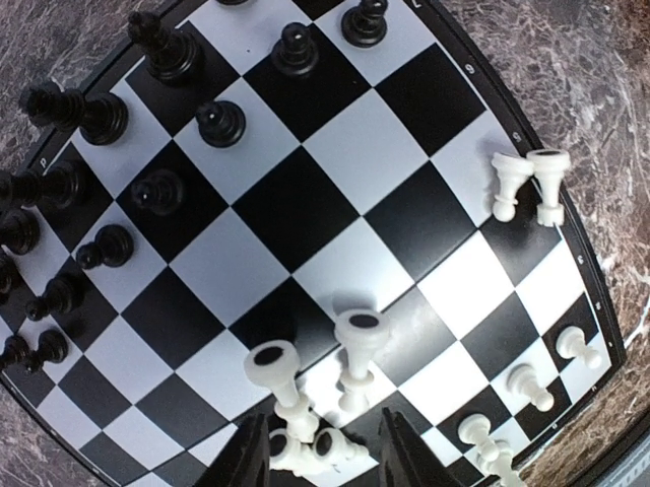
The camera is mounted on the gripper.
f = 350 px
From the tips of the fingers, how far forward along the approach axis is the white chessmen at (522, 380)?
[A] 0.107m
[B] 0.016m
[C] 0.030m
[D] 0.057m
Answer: [C] 0.030m
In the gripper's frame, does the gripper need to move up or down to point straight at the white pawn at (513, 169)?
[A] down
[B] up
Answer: [B] up
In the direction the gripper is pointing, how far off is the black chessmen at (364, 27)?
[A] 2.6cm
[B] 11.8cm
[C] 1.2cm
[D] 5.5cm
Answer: [D] 5.5cm
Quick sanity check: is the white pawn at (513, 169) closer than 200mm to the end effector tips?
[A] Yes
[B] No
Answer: [A] Yes
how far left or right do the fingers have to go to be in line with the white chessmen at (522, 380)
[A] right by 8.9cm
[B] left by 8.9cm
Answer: [A] right by 8.9cm
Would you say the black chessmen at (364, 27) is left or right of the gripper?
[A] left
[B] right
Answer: [B] right
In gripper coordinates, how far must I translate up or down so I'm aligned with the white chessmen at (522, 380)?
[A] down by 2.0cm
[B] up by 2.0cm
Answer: [A] down by 2.0cm
